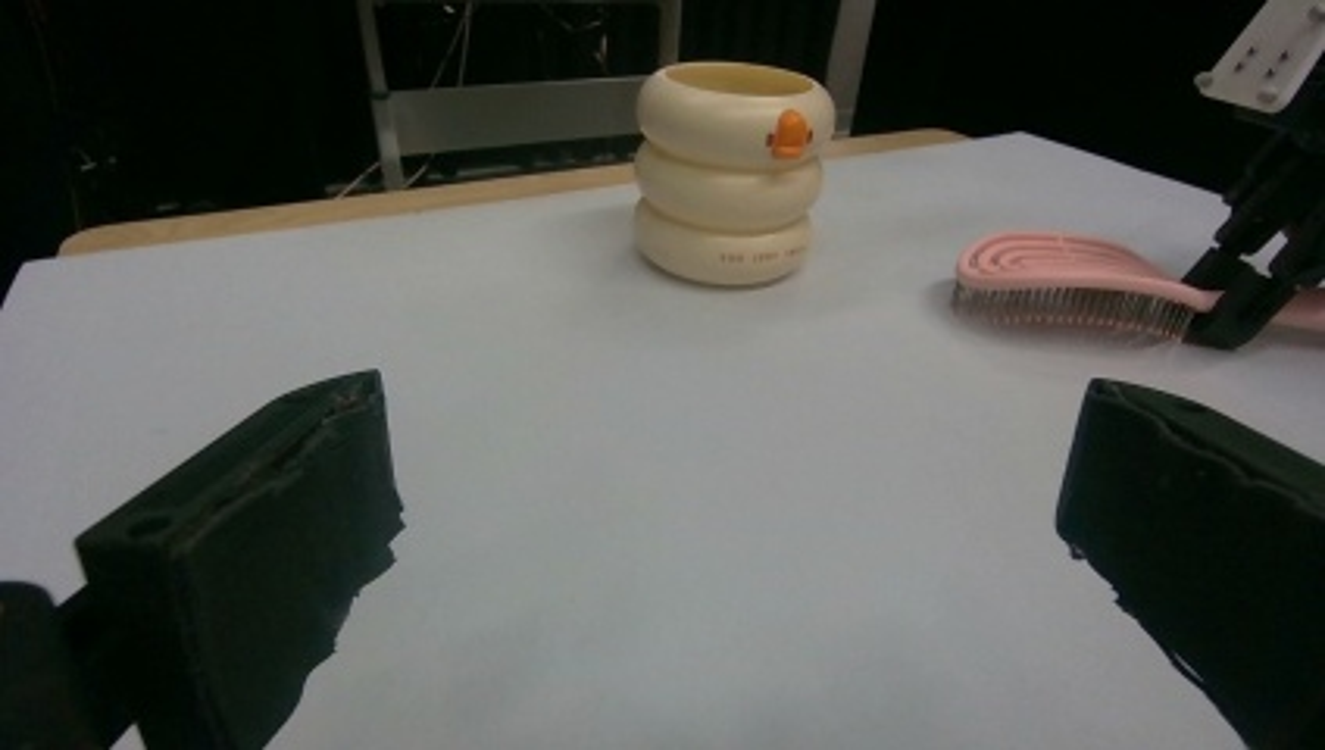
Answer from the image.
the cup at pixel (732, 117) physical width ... 10cm.
